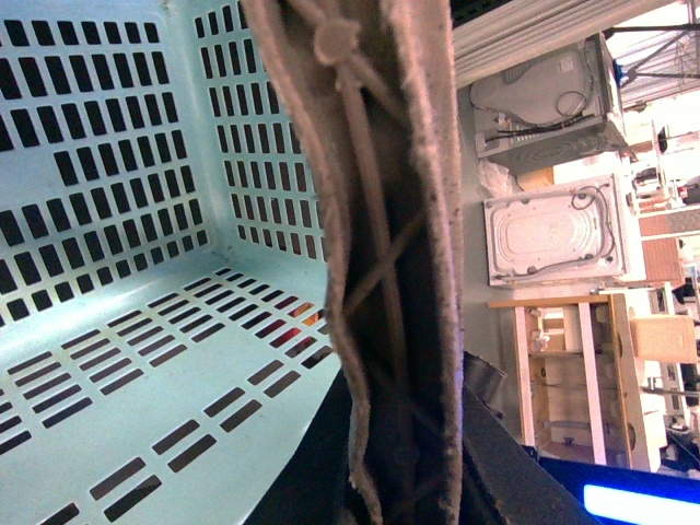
Query: what is distance of point <124, 363> to the camera
Measure in cm. Format: JSON
Result: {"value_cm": 27.0}
Query: At what distance from the camera does point <339, 457> appear? Measure in cm. Format: JSON
Result: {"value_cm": 7.0}
Query: Need depth of point <80, 186> from the camera. Measure in cm. Format: JSON
Result: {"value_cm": 28.6}
Query: depth of point <50, 433>
Measure in cm. Format: JSON
Result: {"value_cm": 22.7}
Query: Which is further off, point <467, 490> or point <43, 405>? Format: JSON
Result: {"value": "point <43, 405>"}
Query: Give me the depth of point <283, 394>. Measure in cm. Format: JSON
Result: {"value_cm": 24.3}
Query: Please give distance of point <43, 405> from point <467, 490>. Measure in cm. Format: JSON
Result: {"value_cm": 26.4}
